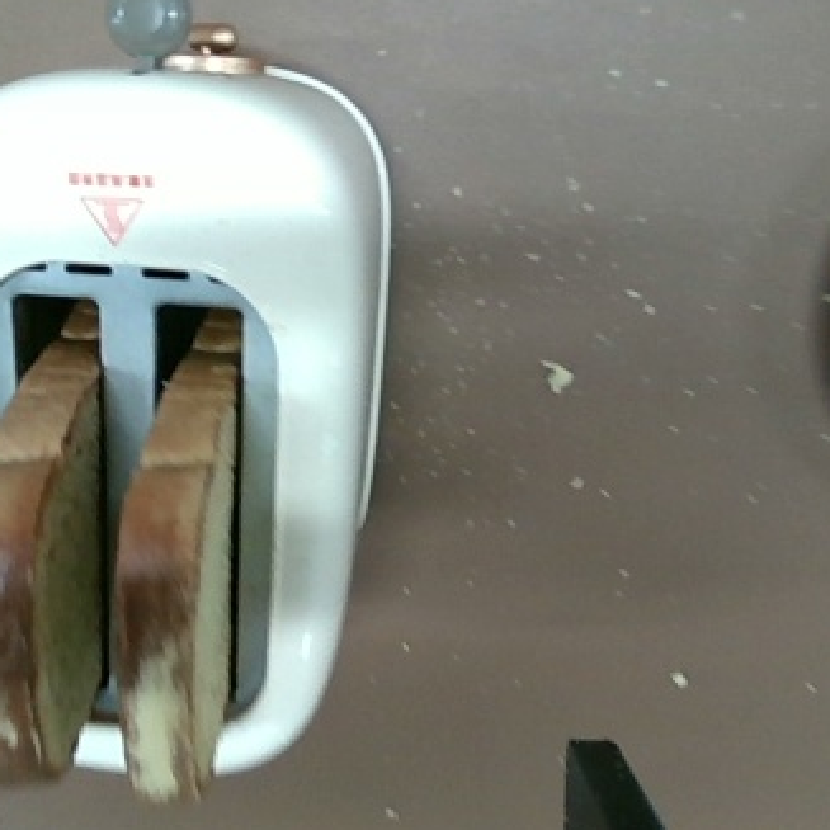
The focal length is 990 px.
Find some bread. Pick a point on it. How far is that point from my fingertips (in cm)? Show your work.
Where the fingertips would meet: pixel (279, 761), depth ≈ 16.4 cm
Bread: pixel (24, 562), depth ≈ 22.8 cm
Forward = object depth - fingertip depth = 22.8 - 16.4 = 6.4 cm
Right of the fingertips ≈ -6.3 cm
Down from the fingertips ≈ -2.2 cm
Straight-line distance = sqrt(forward^2 + right^2 + down^2) = sqrt(6.4^2 + (-6.3)^2 + (-2.2)^2) = 9.2 cm
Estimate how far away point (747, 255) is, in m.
0.41
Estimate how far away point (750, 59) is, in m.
0.39
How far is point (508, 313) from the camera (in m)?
0.43
